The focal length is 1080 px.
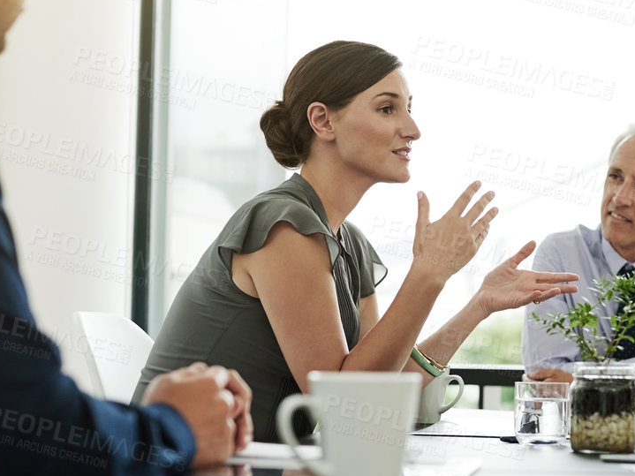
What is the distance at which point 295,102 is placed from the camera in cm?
234

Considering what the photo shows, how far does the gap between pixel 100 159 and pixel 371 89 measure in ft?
6.50

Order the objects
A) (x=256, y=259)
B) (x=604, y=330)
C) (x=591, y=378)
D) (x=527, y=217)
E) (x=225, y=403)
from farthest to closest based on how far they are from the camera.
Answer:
(x=527, y=217) > (x=604, y=330) > (x=256, y=259) > (x=591, y=378) > (x=225, y=403)

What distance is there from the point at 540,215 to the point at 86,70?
5.62 ft

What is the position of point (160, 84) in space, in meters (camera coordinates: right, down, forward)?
(-0.59, -0.59, 4.31)

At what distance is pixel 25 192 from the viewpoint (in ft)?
13.1

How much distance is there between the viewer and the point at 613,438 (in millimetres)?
1445

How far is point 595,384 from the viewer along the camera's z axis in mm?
1472

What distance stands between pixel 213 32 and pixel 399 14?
2.40ft

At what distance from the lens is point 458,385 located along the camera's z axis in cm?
210

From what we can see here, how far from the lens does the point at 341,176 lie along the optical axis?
235 centimetres

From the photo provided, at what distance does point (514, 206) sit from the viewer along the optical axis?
3.86 m

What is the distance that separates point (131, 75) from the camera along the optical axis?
4236 millimetres

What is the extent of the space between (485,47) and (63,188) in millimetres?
1595

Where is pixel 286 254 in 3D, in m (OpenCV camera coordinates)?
(-0.05, 0.03, 1.93)

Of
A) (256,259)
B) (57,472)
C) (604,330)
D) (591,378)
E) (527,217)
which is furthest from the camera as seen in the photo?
(527,217)

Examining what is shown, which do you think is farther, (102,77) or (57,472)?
(102,77)

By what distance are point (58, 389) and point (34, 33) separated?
3230mm

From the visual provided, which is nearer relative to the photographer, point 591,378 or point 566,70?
point 591,378

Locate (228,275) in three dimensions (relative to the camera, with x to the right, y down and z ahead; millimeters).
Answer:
(-158, 68, 2032)

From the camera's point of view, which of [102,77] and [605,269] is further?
[102,77]

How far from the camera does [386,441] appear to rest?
3.21 ft

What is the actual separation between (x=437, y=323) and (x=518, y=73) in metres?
0.97
